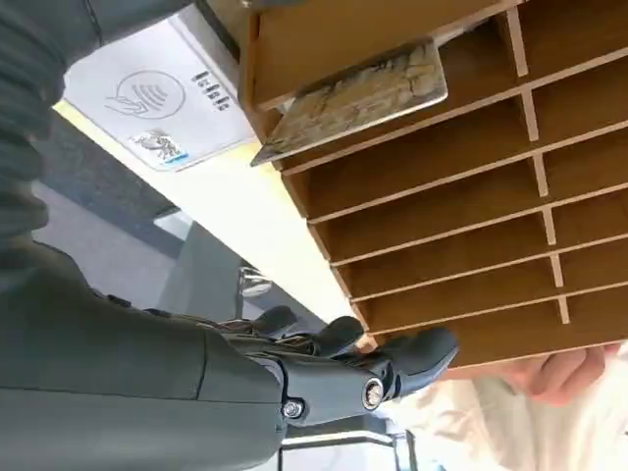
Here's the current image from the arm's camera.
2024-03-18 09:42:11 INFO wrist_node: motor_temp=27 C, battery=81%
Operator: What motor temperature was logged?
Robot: The logged motor temperature was 27 C.
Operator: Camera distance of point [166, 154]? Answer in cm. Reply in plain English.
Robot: That's 24.4 centimeters.
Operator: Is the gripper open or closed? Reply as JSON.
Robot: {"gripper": "open"}
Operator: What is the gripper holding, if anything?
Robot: Nothing that can be seen
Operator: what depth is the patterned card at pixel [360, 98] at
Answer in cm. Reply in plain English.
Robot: Roughly 12.6 centimeters.
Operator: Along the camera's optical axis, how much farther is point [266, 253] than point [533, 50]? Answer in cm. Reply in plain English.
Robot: That's about 24.7 centimeters.
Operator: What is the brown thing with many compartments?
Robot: A slotted rack
